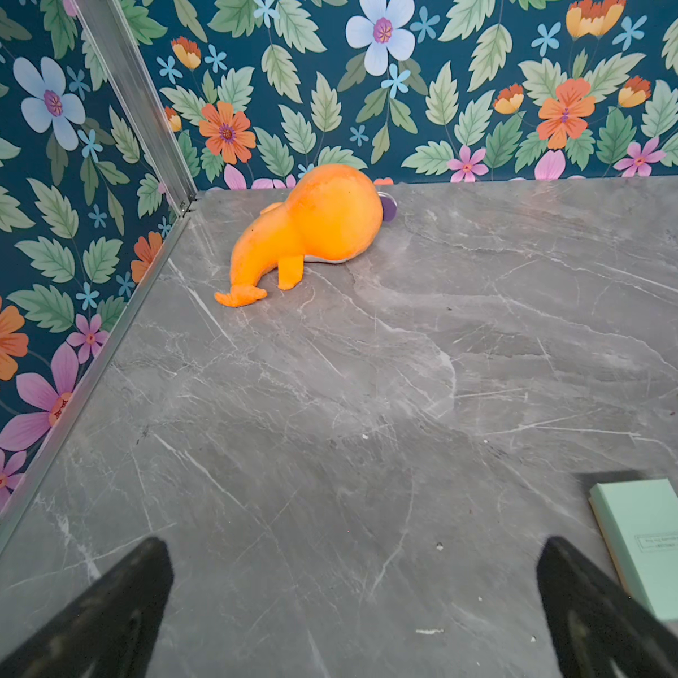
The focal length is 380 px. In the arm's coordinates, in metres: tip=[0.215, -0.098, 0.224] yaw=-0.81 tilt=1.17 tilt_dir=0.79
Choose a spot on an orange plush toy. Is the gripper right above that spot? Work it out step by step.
Orange plush toy: pixel (324, 224)
Where the gripper would land: (382, 637)
Gap right in the picture ≈ -0.051 m
Gap up in the picture ≈ 0.350 m
Picture right, in the arm's axes = (cos(yaw), sin(yaw)) = (cos(-0.81), sin(-0.81)) = (0.689, -0.724)
Picture up, in the arm's axes = (-sin(yaw), cos(yaw)) = (0.724, 0.689)
Move = gap right × picture right + gap up × picture up = -0.051 × (0.689, -0.724) + 0.350 × (0.724, 0.689) = (0.218, 0.278) m
Goal = tip + move = (0.215, -0.098) + (0.218, 0.278) = (0.433, 0.180) m
Length of the move = √(0.218² + 0.278²) = 0.353 m
Lined up (within 0.02 m)? 0.353 ≥ 0.02, so no
